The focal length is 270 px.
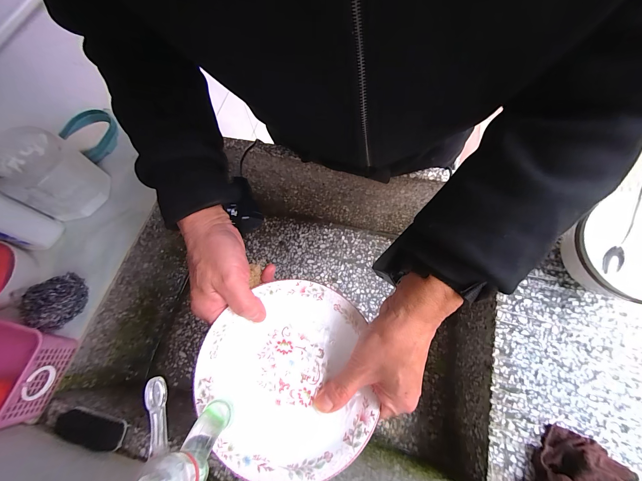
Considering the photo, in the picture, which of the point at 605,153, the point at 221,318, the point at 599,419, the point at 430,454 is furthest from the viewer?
the point at 430,454

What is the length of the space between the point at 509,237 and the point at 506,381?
31.0cm

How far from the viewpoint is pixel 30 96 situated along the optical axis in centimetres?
42.3

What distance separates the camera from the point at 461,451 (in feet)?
1.438

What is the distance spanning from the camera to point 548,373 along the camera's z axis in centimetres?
38.8

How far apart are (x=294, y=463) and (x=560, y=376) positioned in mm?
391

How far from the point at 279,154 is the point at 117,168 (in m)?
0.297

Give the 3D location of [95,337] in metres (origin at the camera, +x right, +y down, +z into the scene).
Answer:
(-0.357, 0.154, 0.434)

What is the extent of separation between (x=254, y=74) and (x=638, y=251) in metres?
0.539

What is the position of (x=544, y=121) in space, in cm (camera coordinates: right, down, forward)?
(15.3, -8.2, 18.8)

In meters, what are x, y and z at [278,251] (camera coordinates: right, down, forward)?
(-0.099, 0.025, 0.644)

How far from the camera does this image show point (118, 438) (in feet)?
1.081

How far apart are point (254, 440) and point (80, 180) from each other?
43.1cm

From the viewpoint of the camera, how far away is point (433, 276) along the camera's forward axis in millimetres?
227

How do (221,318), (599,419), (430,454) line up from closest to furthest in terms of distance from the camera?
(221,318), (599,419), (430,454)

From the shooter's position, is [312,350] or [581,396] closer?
[312,350]

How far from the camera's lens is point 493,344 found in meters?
0.410

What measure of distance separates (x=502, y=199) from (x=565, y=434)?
380 mm

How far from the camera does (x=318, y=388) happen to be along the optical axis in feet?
0.892

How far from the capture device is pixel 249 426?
0.783ft

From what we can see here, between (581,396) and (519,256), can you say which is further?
(581,396)

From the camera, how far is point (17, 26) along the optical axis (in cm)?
39.9
